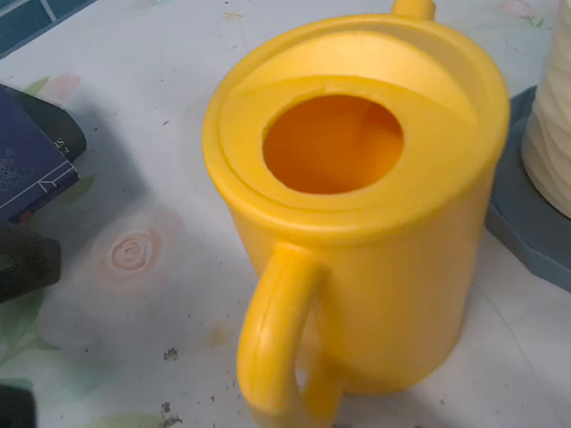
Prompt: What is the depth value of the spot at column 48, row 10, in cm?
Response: 56.4

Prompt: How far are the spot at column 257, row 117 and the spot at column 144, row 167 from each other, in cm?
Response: 20.4

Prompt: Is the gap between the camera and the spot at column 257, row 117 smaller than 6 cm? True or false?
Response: false

